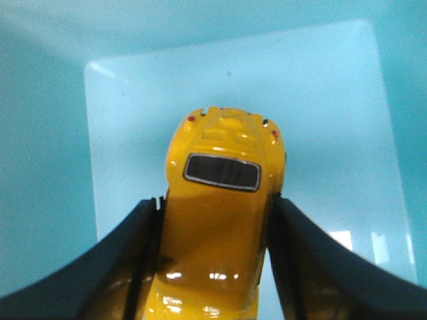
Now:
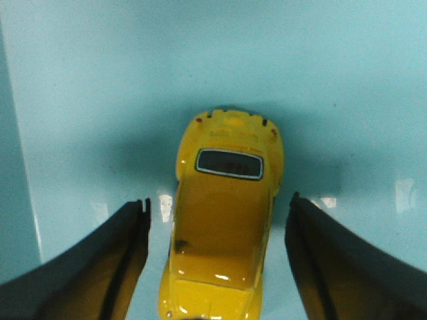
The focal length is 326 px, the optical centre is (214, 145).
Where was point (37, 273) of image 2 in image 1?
on the gripper
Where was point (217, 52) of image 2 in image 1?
hidden
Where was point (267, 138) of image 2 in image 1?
moved
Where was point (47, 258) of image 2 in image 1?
hidden
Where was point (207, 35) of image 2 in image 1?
hidden
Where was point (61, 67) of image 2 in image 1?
[121, 150]
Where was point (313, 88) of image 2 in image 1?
hidden
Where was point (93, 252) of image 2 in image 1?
on the gripper
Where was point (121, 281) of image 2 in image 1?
on the gripper
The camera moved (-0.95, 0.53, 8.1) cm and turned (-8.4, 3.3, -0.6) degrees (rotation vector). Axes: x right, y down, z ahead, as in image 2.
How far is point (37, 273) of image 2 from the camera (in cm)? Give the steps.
In image 1: it moves with the camera, so can't triangulate
Depth by eye: about 7.1 cm
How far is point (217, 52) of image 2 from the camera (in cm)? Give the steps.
In image 1: hidden, so can't triangulate
Depth by eye: about 15.5 cm
